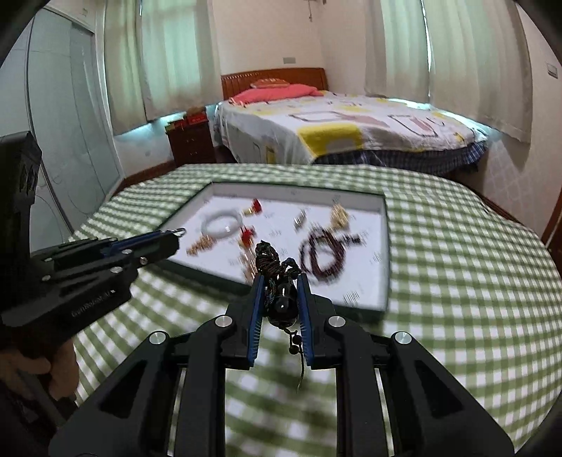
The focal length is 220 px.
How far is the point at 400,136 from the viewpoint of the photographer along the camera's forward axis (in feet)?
2.221

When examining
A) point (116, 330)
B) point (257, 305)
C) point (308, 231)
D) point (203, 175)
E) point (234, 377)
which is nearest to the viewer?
point (257, 305)

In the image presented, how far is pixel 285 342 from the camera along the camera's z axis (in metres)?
0.186

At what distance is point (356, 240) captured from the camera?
11.10 inches

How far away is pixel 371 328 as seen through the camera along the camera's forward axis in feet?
0.600

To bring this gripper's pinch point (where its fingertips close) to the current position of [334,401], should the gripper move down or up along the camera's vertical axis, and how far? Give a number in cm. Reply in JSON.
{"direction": "down", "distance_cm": 10.8}

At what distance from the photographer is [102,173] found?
1588 millimetres

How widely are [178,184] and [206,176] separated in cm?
8.3

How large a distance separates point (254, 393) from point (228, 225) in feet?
0.835

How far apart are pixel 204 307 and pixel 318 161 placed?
519 millimetres

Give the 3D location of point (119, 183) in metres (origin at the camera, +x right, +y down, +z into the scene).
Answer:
(-1.889, -0.510, 1.983)

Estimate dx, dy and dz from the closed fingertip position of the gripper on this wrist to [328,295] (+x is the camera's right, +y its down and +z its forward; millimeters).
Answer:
(50, 37, 92)

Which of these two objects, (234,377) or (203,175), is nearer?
(234,377)

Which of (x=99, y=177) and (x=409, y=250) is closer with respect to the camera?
(x=409, y=250)

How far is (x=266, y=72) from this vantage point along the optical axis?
2118mm

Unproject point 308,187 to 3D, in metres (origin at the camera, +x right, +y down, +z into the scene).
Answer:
(0.045, -0.066, 0.358)

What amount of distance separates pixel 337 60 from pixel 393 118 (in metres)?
1.983

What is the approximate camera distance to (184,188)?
1.629ft

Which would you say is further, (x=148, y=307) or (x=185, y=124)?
(x=185, y=124)

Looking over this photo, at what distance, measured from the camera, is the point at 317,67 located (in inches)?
90.38

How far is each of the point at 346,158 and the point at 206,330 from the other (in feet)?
2.186

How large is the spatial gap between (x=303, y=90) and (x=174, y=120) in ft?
4.804

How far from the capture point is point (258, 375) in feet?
0.524

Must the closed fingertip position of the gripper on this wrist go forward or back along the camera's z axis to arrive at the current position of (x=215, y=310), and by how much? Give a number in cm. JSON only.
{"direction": "forward", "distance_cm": 9.1}

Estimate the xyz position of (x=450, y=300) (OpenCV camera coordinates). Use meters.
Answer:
(0.198, 0.086, 0.185)

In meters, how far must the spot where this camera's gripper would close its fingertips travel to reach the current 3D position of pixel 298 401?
0.110

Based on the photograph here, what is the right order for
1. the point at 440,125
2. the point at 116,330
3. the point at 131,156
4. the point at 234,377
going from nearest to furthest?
the point at 234,377, the point at 116,330, the point at 440,125, the point at 131,156
